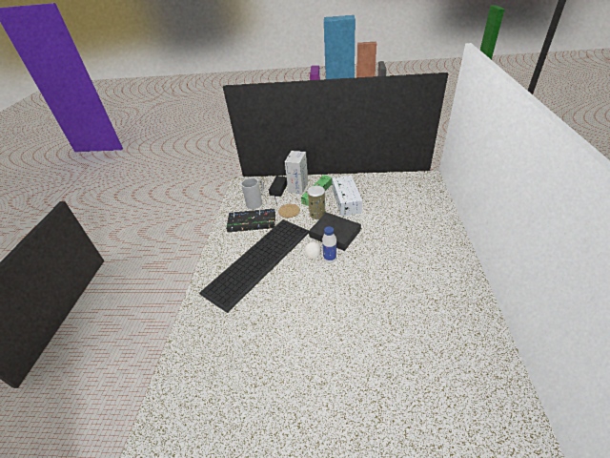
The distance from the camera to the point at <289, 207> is 4.7 feet.
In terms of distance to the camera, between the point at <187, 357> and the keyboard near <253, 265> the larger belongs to the keyboard near <253, 265>.
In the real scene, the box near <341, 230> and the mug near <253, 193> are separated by 1.3 feet, point to point.
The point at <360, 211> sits 4.5 feet from the camera.
